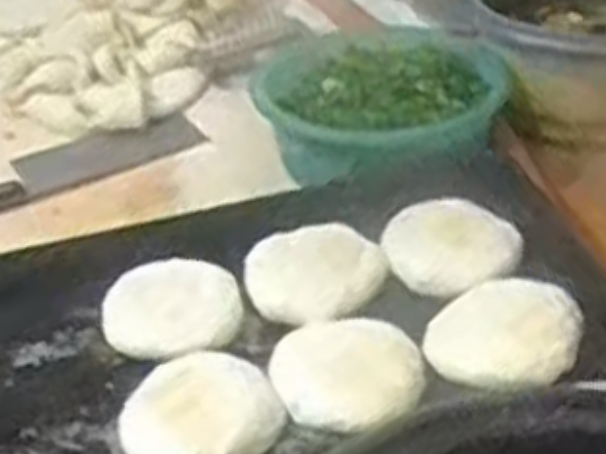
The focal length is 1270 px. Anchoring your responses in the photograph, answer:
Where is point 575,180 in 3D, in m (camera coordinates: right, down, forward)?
(0.236, -0.040, 1.110)

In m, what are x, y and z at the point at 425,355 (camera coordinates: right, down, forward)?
(0.084, 0.088, 0.868)

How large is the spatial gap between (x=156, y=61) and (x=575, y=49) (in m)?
0.588

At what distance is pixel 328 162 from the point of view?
107.4 centimetres

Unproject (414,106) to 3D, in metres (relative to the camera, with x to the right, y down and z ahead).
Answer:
(0.096, -0.104, 1.111)

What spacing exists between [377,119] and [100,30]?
20.72 inches

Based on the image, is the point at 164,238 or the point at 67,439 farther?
the point at 164,238

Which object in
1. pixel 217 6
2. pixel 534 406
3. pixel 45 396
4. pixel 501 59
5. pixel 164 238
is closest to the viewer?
pixel 534 406

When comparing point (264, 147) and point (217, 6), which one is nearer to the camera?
point (264, 147)

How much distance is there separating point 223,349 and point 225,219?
7.08 inches

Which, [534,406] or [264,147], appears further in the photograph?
[264,147]

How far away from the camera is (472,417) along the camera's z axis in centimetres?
64.0

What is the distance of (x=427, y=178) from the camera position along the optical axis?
1106mm

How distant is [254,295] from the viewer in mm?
953

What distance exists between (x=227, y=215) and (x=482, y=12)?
0.337m

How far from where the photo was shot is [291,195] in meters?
1.070

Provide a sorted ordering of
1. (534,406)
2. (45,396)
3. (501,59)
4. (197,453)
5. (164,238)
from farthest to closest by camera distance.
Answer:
(501,59) > (164,238) > (45,396) > (197,453) > (534,406)

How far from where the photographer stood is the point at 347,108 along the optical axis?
1.134m

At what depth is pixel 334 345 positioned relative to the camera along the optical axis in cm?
88.9

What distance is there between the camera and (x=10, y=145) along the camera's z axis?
139.7cm

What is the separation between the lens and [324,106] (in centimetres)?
113.5

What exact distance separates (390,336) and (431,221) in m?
0.133

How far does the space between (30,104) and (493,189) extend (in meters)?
0.555
